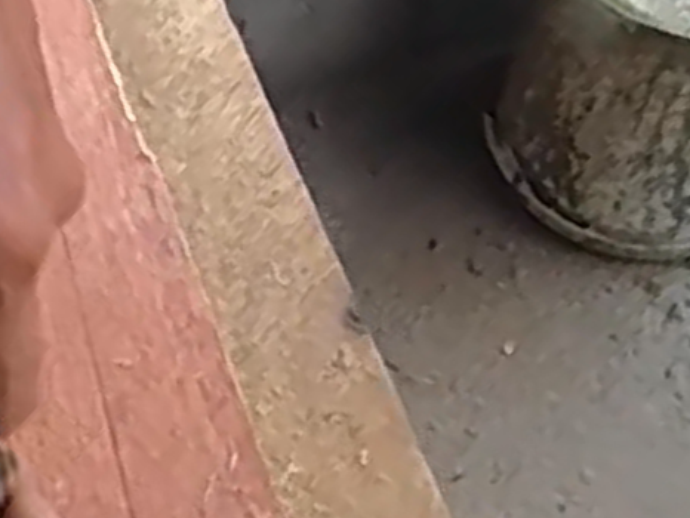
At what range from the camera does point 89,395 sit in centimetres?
50.8

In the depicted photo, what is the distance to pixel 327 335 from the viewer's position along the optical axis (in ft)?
1.76

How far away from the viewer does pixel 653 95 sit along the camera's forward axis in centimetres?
99.3

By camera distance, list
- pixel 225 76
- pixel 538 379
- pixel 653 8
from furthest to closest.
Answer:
pixel 538 379 → pixel 653 8 → pixel 225 76

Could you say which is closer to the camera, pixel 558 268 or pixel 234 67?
pixel 234 67

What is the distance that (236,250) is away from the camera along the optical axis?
56.6 cm

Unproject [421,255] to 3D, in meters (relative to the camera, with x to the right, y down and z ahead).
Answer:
(0.076, -0.004, 1.181)

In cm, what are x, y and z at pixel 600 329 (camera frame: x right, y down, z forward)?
(24.5, 6.7, 114.8)

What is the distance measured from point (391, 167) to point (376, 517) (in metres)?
0.74

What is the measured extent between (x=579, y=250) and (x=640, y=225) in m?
0.08

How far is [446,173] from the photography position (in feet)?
4.01

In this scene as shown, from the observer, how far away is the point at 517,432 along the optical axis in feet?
3.60

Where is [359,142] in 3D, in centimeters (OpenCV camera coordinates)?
(1.4, -11.8, 120.7)

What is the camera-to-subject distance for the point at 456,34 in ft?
3.91

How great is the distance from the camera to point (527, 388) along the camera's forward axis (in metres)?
1.11

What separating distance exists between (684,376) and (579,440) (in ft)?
0.41

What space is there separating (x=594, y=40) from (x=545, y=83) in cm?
8.4

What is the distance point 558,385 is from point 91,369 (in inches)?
26.73

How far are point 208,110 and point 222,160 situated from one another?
0.099 feet

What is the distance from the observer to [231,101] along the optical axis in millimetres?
610

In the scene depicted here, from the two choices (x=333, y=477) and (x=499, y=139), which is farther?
(x=499, y=139)

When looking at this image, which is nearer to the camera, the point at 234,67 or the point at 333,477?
the point at 333,477

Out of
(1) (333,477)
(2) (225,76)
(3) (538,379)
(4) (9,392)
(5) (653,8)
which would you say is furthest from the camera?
(3) (538,379)
